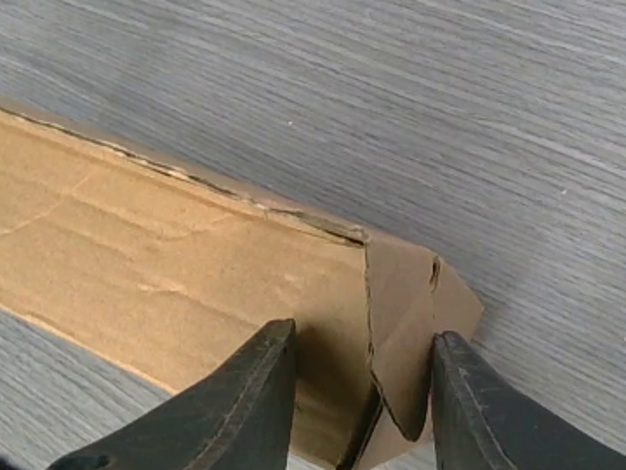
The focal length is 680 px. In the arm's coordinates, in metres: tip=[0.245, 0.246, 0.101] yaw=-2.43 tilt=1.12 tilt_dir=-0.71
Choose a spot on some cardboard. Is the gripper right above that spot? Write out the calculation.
Cardboard: pixel (145, 258)
Going straight down, the gripper lands at: (360, 344)
Offset right in the image ≈ -0.052 m
Offset up in the image ≈ 0.021 m
Image right, in the arm's axes = (cos(yaw), sin(yaw)) = (cos(-2.43), sin(-2.43)) = (-0.757, -0.653)
Image up, in the arm's axes = (-sin(yaw), cos(yaw)) = (0.653, -0.757)
Move = offset right × image right + offset up × image up = -0.052 × (-0.757, -0.653) + 0.021 × (0.653, -0.757) = (0.053, 0.018) m
Target = tip + move = (0.245, 0.246) + (0.053, 0.018) = (0.298, 0.264) m
Distance to move = √(0.053² + 0.018²) = 0.056 m
Lined up (within 0.02 m)? 0.056 ≥ 0.02, so no
